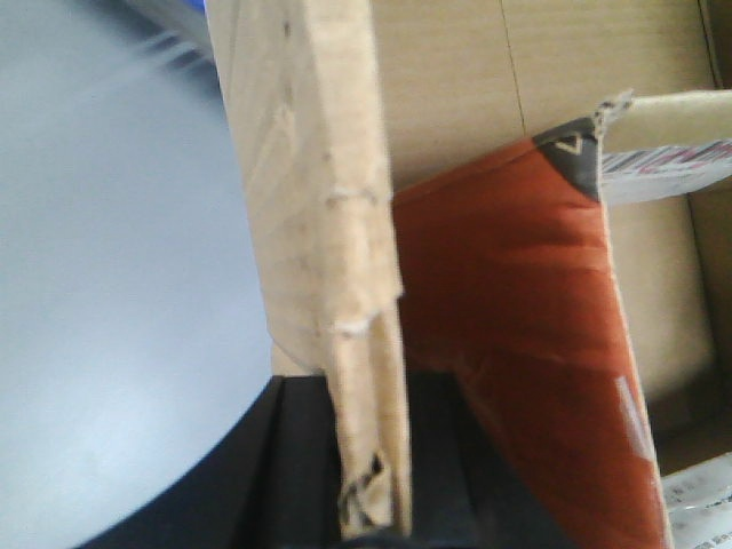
Is the cardboard box at (315, 219) nearer than 20 cm to the camera or not?
yep
What is the distance between the camera and point (256, 66)? Tell me briefly.
Point (256, 66) appears at a camera distance of 11.3 cm.
camera to point (625, 28) distance pls
Tell me briefly.
Along the camera's viewing axis, point (625, 28) is 30.8 cm out.
